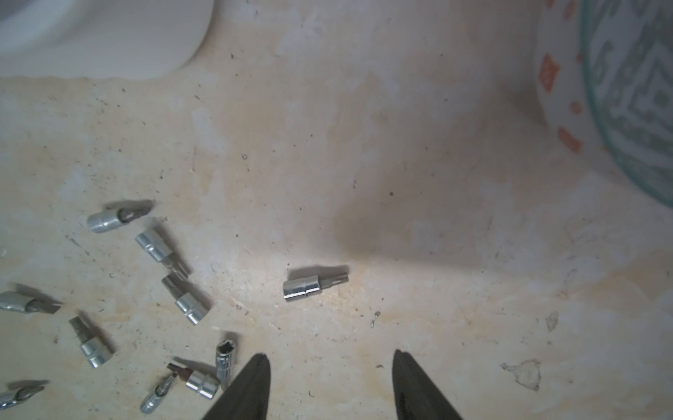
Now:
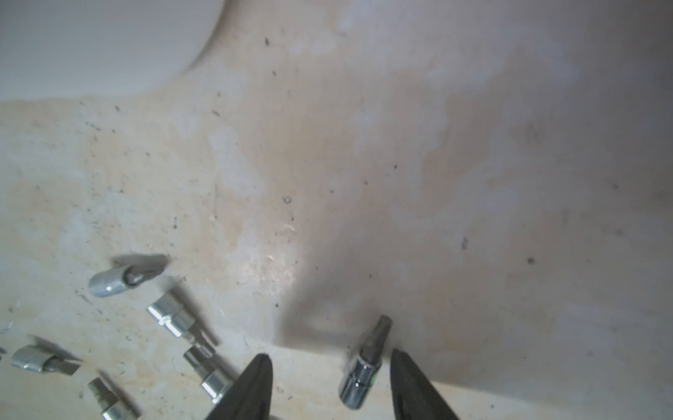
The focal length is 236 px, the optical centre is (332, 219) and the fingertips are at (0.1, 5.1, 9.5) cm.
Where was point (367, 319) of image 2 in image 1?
[299, 241]
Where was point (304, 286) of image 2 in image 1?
[256, 219]
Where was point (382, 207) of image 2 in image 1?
[304, 161]
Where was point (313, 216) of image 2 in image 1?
[262, 167]
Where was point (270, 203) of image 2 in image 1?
[233, 159]
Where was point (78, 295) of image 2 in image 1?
[68, 239]
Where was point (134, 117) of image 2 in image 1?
[136, 97]
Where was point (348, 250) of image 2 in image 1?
[285, 191]
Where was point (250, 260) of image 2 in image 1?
[217, 201]
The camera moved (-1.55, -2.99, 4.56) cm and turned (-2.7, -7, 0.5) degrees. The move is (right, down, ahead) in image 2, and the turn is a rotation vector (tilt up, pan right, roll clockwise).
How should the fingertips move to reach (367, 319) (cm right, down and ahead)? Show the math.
Same point in image 1: (299, 241)
Lens distortion: small
With the camera's turn undone = (299, 241) rotated by (2.7, 7, -0.5) degrees = (328, 230)
Disparity in y = 230 - 319 = -89 px
Pixels from centre = 230 - 219 = 11 px
Depth = (focal length × move down - pixels from centre × move ahead) / disparity = (236 × (-2.99) - 11 × 4.56) / (-89) = (-705.64 - 50.16) / (-89) = -755.8 / (-89) = 8.5 cm
Right of the camera ≈ 1.3 cm
Down from the camera ≈ 3.4 cm
Offset = (right, down, depth) - fingertips = (1.3, 3.4, 8.5) - (0.1, 5.1, 9.5) = (1.2, -1.7, -1.0) cm
Between the fingers? no
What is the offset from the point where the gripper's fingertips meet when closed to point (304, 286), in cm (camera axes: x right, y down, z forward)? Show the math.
Same point in image 1: (256, 219)
Lens distortion: small
With the camera's turn undone = (256, 219) rotated by (2.7, 7, -0.5) degrees = (287, 209)
Disparity in y = 209 - 286 = -77 px
Pixels from centre = 209 - 219 = -10 px
Depth = (focal length × move down - pixels from centre × move ahead) / disparity = (236 × (-2.99) - (-10) × 4.56) / (-77) = (-705.64 - (-45.6)) / (-77) = -660.04 / (-77) = 8.6 cm
Right of the camera = (x - centre x) × depth / focal length = (304 - 332) × 8.6 / 236 = -1.0 cm
Down from the camera = (y - centre y) × depth / focal length = (286 - 219) × 8.6 / 236 = 2.4 cm
Offset = (right, down, depth) - fingertips = (-1.0, 2.4, 8.6) - (0.1, 5.1, 9.5) = (-1.1, -2.7, -0.9) cm
Between the fingers? no
